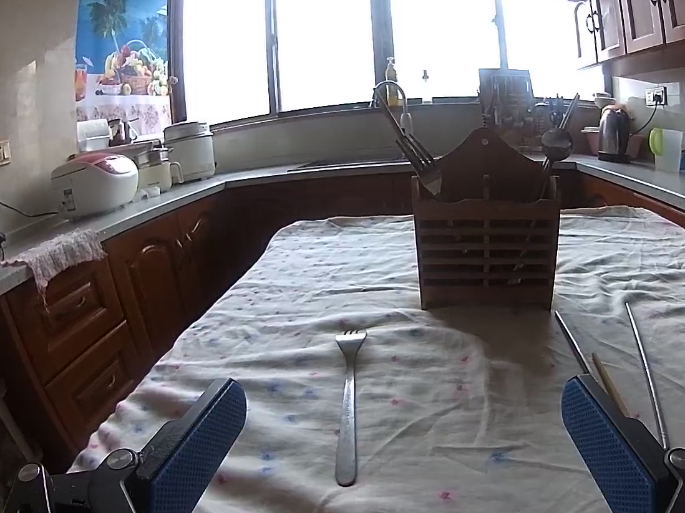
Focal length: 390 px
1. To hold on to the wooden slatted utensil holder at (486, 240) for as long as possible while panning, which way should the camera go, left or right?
right
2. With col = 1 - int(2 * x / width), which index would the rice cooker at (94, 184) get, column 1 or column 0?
column 1
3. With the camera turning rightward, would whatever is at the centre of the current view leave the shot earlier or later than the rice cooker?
later
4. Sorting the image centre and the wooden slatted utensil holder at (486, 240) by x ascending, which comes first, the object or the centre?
the centre
